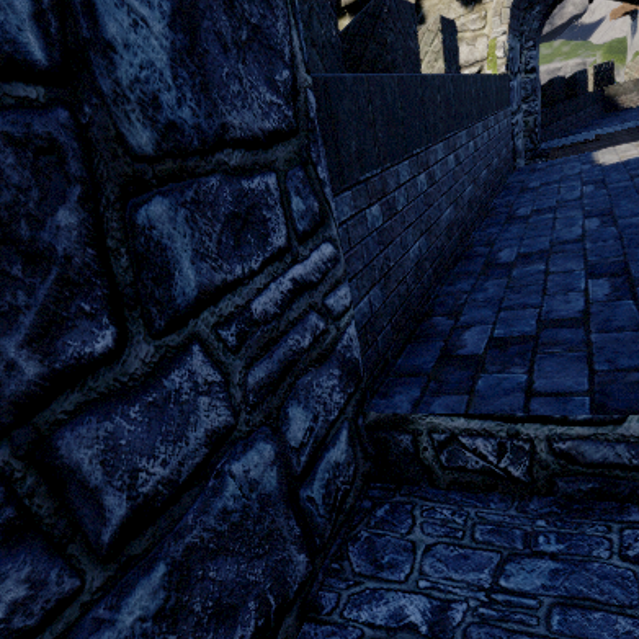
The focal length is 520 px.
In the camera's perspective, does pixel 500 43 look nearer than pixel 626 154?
No

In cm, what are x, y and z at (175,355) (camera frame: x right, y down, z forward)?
(-43, 11, 152)

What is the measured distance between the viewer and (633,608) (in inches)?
79.7

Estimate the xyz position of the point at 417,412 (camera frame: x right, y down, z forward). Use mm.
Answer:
(503, 508, 2828)

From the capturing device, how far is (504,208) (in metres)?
7.87

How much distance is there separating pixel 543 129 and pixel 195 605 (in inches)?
849

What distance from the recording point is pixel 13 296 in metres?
1.05

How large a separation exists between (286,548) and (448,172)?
4.44m

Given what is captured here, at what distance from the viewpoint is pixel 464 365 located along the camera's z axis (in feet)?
10.9

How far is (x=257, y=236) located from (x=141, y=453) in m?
0.98

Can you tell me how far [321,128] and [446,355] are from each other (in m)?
1.62

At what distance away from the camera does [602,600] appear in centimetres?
207

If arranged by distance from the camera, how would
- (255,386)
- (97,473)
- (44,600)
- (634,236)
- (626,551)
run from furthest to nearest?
(634,236), (626,551), (255,386), (97,473), (44,600)

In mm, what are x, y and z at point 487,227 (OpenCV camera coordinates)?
(1946, -1025, 6856)

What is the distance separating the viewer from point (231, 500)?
5.60 feet

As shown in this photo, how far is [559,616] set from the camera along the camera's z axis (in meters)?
2.03

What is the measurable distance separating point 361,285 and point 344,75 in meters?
1.11

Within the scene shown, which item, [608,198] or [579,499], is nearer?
[579,499]

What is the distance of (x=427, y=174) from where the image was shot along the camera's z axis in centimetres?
477

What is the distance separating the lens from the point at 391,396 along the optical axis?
3.06 meters

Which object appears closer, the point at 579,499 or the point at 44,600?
the point at 44,600

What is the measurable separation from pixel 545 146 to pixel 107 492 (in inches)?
804

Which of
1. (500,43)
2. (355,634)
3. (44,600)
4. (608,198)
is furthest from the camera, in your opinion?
(500,43)
